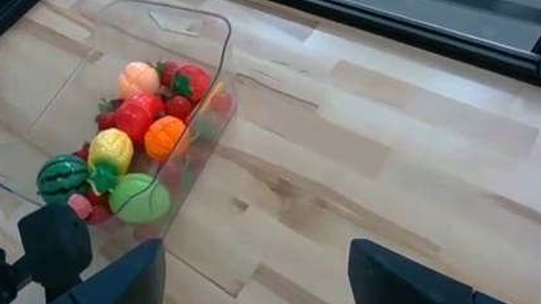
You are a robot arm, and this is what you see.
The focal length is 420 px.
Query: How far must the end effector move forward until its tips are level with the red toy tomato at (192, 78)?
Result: 400 mm
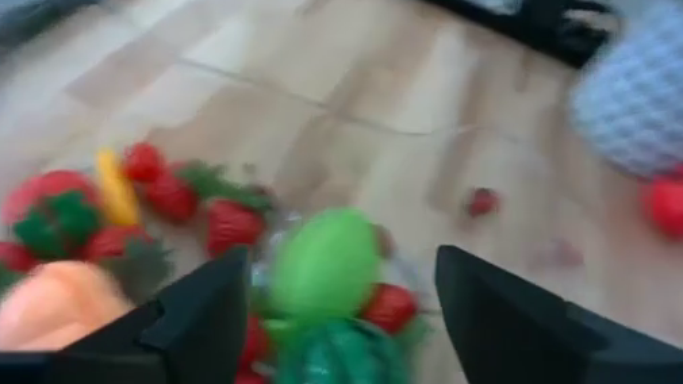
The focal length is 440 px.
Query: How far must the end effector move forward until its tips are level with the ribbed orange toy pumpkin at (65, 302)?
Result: 54 mm
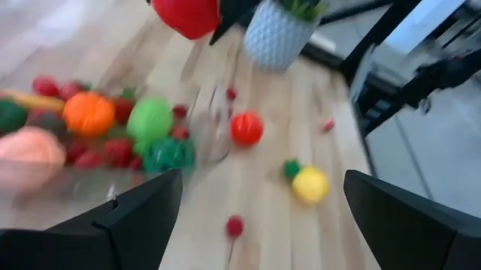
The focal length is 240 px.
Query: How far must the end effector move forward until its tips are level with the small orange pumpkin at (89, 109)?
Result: 171 mm
